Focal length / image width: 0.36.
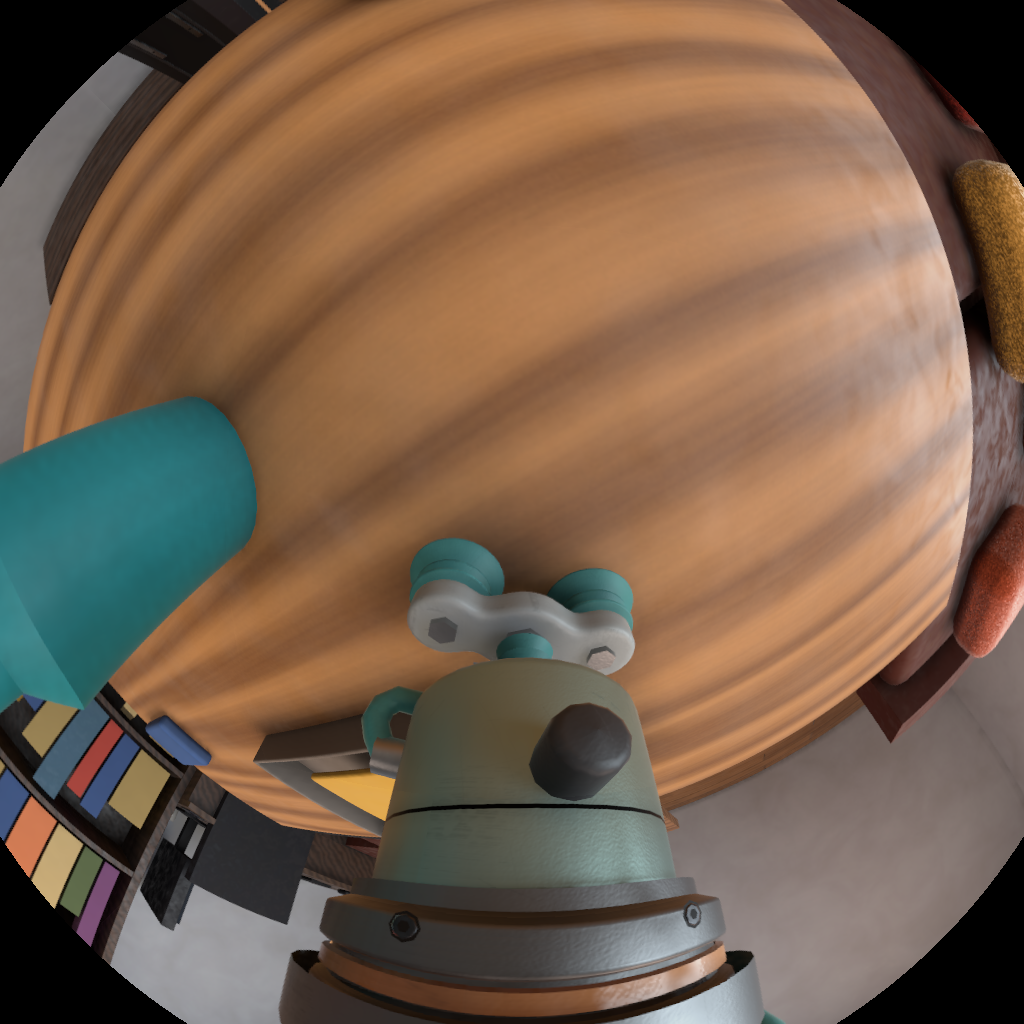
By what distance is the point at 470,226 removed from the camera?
3.10 inches

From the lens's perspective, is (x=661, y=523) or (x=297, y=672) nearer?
(x=661, y=523)

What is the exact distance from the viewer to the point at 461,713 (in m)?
0.05

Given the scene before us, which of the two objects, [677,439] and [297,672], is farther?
[297,672]

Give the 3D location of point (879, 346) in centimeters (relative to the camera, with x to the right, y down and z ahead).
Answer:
(14.5, -6.5, 8.0)

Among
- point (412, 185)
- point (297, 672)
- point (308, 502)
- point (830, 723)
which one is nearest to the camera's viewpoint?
point (412, 185)

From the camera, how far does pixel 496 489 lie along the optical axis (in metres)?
0.11

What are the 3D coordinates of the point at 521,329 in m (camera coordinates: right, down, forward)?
(0.003, -0.050, 0.091)

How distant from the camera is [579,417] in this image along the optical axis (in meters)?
0.10

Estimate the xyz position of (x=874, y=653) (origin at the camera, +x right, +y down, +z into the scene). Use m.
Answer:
(0.249, 0.097, 0.148)

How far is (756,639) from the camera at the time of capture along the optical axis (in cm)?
13.5

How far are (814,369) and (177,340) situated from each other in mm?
233

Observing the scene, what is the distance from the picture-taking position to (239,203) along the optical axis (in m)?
0.07

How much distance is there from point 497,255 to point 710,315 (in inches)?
2.50

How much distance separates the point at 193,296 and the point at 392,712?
154 mm

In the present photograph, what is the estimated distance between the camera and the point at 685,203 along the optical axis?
72 millimetres

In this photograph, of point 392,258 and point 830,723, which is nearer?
point 392,258

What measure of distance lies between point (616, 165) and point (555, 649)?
0.15 meters

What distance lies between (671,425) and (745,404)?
28mm

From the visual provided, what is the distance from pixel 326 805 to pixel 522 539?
0.868ft

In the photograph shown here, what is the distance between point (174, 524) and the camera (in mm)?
72

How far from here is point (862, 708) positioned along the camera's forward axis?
4.933 ft

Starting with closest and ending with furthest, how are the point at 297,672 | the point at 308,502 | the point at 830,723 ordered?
the point at 308,502 → the point at 297,672 → the point at 830,723
